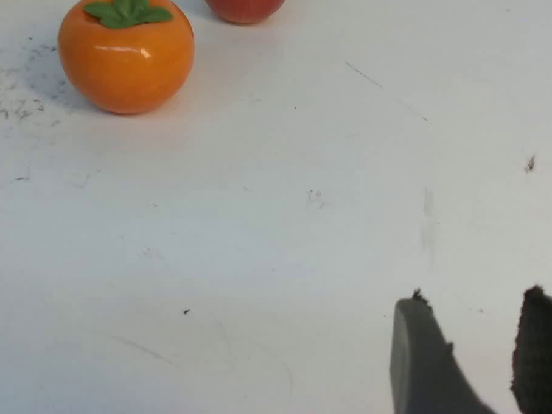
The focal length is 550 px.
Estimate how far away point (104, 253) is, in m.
0.276
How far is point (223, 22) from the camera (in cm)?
46.8
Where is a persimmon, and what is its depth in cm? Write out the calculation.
Location: (125, 55)
Edges: (80, 0), (174, 94)
Apparent span = √((174 − 80)² + (94 − 0)²) = 133 px
Physical span ≈ 8.1 cm
Depth = focal length × physical span / apparent span = 550 × 8.1 / 133 = 33.5 cm
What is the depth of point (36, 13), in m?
0.447
